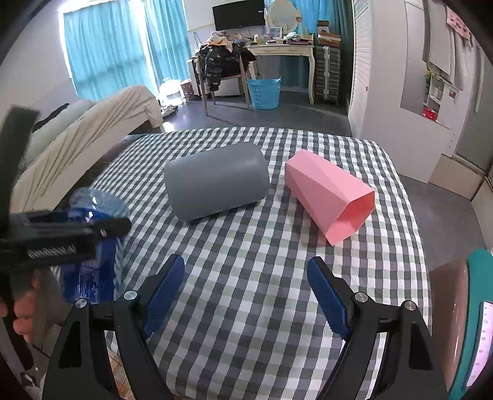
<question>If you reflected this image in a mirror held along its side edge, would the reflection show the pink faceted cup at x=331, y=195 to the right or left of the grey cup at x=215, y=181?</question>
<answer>Left.</answer>
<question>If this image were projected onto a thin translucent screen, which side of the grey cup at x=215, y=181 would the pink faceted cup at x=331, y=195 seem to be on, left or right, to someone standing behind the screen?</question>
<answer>Left.</answer>
